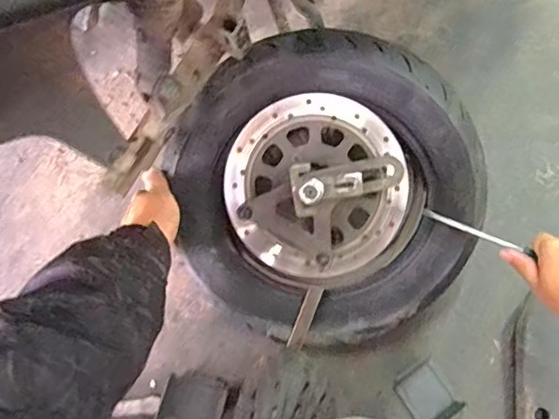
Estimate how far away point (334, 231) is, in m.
0.60
